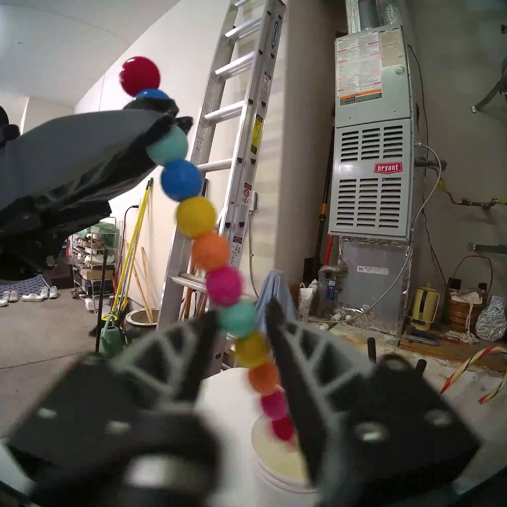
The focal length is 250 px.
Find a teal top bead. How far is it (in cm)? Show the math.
Pixel: (238, 317)
Edge pixels: (218, 319), (256, 319)
Apparent size = 256 - 218 = 38 px
True size ≈ 1.6 cm
Depth = focal length * true size / apparent size = 250 * 1.6 / 38 = 10.5 cm
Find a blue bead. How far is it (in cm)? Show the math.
Pixel: (179, 176)
Edge pixels: (161, 187), (199, 172)
Apparent size = sqrt((199 - 161)^2 + (187 - 172)^2) = 41 px
True size ≈ 1.6 cm
Depth = focal length * true size / apparent size = 250 * 1.6 / 41 = 9.8 cm
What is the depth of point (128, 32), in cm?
228.3
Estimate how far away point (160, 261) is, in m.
2.10
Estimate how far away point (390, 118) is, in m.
0.98
